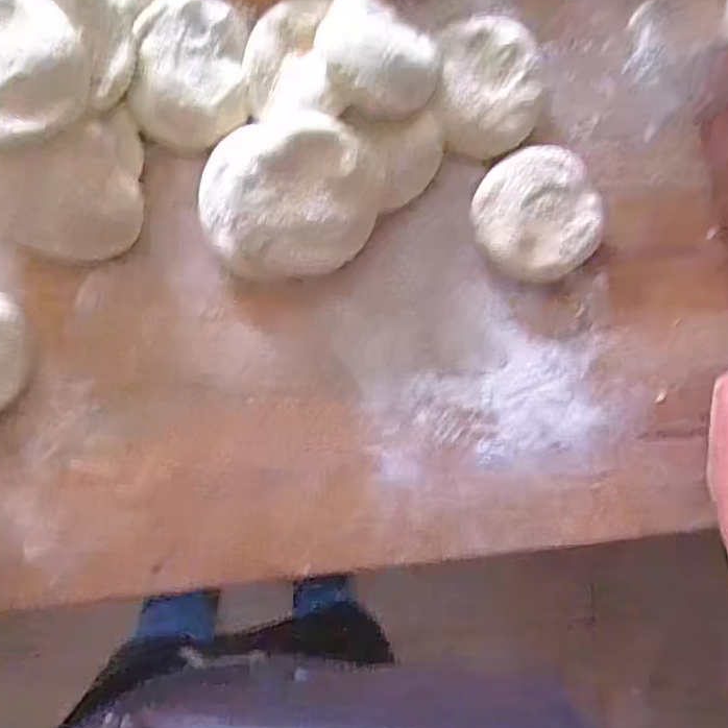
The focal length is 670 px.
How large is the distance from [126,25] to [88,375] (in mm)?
235

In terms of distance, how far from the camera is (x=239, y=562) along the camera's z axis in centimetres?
46.9

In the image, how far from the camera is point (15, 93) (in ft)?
1.32

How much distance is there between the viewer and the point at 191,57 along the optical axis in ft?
1.48

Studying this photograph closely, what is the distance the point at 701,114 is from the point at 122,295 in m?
0.45

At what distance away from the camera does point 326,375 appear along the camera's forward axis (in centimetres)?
48.6

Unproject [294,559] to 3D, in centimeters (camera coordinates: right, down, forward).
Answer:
(-5.0, 14.0, 47.9)

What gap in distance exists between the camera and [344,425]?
48.7cm

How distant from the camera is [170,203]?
0.46 metres

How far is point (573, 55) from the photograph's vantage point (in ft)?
1.67

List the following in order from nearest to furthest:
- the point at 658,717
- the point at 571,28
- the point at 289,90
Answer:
1. the point at 289,90
2. the point at 571,28
3. the point at 658,717

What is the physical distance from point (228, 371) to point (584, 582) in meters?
1.08

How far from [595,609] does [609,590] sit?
5.2 cm

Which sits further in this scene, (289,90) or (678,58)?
(678,58)

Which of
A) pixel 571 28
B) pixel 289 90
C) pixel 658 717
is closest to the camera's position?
pixel 289 90

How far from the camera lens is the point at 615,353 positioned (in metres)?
0.52

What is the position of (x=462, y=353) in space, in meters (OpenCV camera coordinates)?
(0.074, -0.008, 0.500)

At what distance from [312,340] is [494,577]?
1.06 metres

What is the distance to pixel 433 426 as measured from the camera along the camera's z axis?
49.9 centimetres

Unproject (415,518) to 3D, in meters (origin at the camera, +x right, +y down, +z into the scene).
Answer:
(0.038, 0.114, 0.492)

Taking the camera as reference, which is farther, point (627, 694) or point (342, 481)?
point (627, 694)

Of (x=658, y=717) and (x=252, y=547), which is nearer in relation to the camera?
(x=252, y=547)

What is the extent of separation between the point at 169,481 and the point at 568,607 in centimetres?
109.7
